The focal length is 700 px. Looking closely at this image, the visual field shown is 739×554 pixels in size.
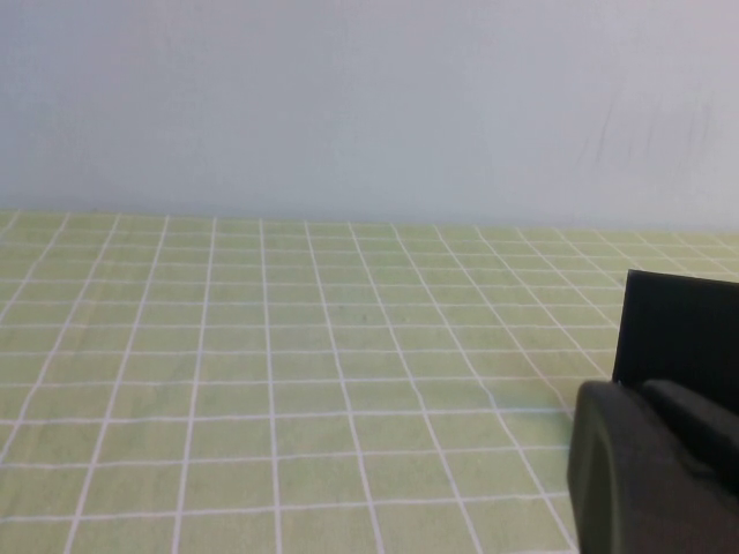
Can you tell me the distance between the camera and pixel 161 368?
0.493m

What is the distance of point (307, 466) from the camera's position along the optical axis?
411 mm

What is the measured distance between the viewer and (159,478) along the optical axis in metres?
0.394

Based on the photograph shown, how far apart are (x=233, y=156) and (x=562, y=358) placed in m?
0.415

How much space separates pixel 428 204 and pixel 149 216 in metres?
0.315

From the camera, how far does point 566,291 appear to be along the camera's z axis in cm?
66.9

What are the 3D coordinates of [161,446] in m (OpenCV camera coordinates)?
(-0.121, 0.095, 0.418)

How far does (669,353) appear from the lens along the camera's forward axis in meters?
0.429

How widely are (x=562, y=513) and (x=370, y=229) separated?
455 millimetres

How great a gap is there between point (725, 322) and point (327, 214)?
47.1 centimetres

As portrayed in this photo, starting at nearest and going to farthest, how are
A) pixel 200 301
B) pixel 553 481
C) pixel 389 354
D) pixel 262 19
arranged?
1. pixel 553 481
2. pixel 389 354
3. pixel 200 301
4. pixel 262 19

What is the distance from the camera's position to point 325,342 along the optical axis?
21.48 inches

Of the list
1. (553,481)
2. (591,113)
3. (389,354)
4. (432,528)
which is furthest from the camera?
(591,113)

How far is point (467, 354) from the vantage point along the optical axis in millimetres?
543

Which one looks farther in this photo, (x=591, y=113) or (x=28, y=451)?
(x=591, y=113)

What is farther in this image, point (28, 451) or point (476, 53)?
point (476, 53)

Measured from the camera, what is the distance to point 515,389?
0.502 m

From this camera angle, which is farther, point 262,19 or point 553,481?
point 262,19

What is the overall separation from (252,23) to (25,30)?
215 millimetres

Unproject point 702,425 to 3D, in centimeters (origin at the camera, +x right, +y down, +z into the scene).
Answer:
(4.4, 1.8, 9.3)

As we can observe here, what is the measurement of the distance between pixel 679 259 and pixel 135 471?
618mm

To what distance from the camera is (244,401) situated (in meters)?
0.466

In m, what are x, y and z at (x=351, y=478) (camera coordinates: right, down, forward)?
(-0.008, 0.111, 0.405)
